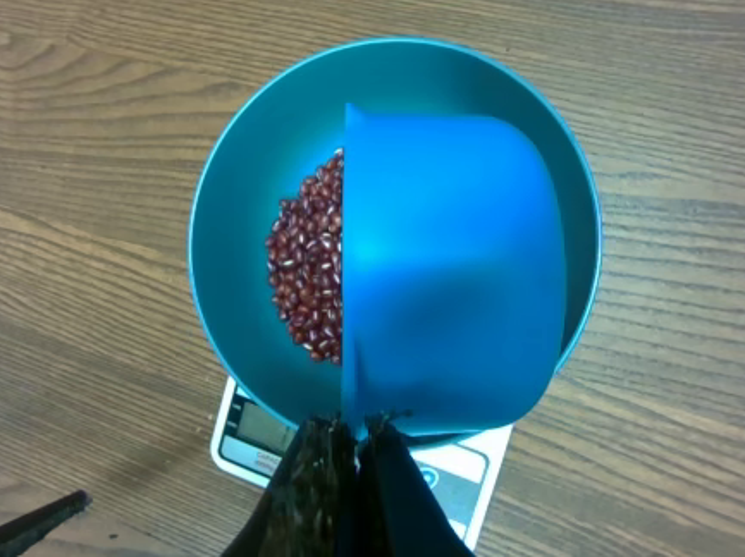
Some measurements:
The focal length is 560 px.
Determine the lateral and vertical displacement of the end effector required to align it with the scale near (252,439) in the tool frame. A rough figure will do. left: 6 cm, down: 16 cm
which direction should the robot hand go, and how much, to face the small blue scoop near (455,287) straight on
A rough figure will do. right: 2 cm, up: 2 cm
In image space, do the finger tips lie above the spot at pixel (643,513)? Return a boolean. true
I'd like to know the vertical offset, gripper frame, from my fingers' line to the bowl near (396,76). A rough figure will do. up: 4 cm
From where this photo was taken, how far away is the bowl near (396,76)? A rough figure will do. about 25 cm
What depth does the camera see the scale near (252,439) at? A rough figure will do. about 31 cm
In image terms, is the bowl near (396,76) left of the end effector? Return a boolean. false
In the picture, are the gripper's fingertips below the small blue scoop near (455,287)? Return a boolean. true
